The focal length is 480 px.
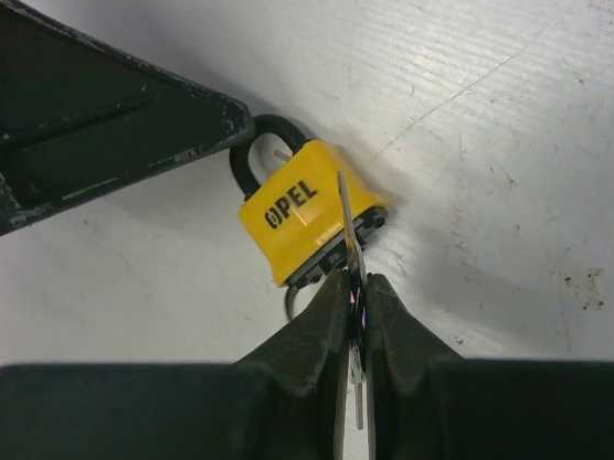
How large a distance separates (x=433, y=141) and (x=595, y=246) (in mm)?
68

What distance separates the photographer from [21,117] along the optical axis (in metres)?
0.154

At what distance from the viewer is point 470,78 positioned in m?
0.163

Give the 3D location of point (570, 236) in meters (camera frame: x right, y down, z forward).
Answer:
(0.092, 0.002, 0.157)

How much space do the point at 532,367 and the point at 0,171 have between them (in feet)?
0.501

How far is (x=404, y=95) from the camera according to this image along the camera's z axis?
17.5cm

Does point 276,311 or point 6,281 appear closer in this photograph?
point 276,311

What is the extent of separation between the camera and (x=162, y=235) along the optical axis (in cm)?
24.2

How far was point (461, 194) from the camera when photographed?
0.564 feet

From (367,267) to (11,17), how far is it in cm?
14.3

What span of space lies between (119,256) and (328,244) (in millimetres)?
136

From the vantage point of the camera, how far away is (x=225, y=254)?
227mm

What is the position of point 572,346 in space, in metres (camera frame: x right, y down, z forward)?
(0.096, 0.043, 0.164)

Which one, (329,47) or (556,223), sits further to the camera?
(329,47)

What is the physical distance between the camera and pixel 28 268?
11.50 inches

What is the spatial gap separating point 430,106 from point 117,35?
15.1 centimetres

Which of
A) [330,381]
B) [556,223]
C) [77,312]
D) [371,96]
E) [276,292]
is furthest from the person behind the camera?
[77,312]

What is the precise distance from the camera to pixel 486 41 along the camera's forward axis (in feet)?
0.519

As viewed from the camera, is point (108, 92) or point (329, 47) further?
point (329, 47)

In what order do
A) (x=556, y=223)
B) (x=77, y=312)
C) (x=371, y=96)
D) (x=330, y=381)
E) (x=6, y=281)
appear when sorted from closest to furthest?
(x=330, y=381) → (x=556, y=223) → (x=371, y=96) → (x=77, y=312) → (x=6, y=281)

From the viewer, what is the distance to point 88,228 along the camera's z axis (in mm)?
264

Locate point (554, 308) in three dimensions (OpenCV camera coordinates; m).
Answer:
(0.090, 0.029, 0.164)

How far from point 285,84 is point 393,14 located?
5.1cm
